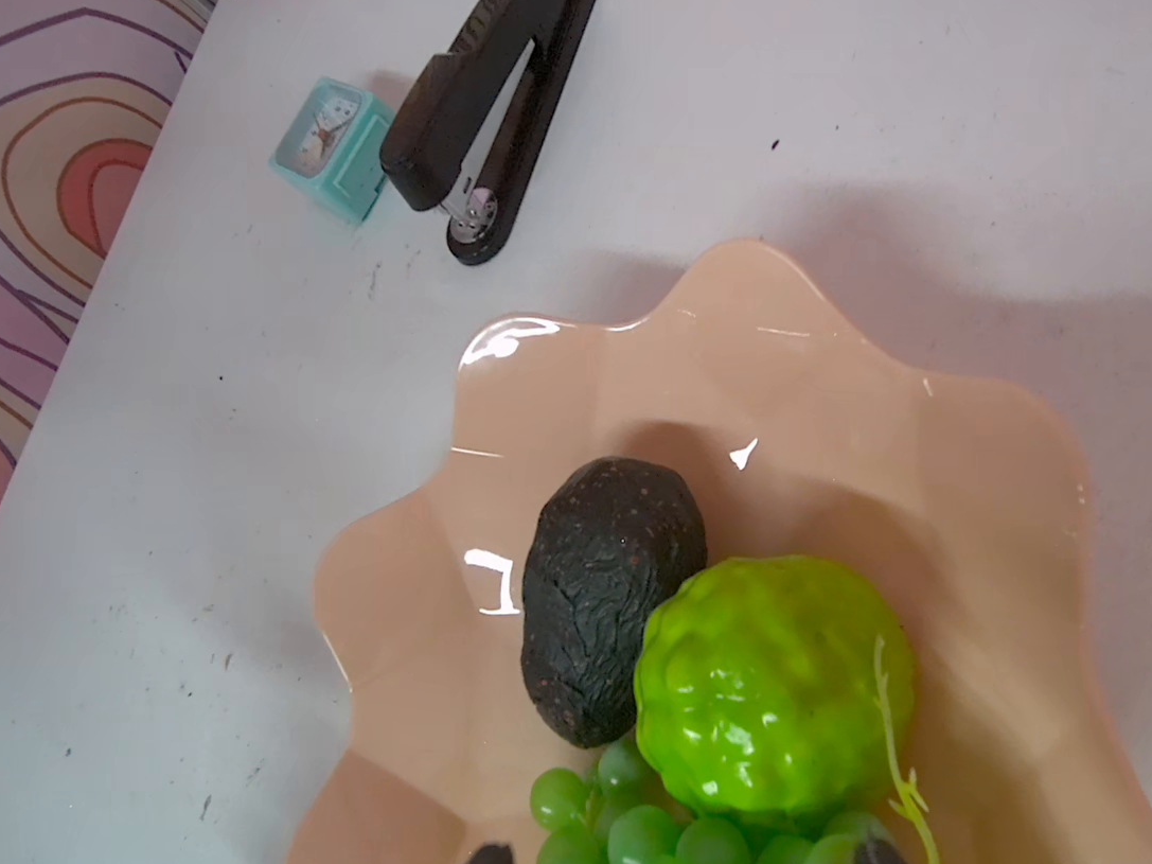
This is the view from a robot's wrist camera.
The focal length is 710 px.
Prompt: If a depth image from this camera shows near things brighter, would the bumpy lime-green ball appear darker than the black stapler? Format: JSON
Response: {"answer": "no"}

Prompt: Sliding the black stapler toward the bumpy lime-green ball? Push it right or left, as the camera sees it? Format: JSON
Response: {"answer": "right"}

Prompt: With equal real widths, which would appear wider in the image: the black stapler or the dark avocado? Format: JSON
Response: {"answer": "the dark avocado"}

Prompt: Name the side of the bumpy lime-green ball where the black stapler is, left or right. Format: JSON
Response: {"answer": "left"}

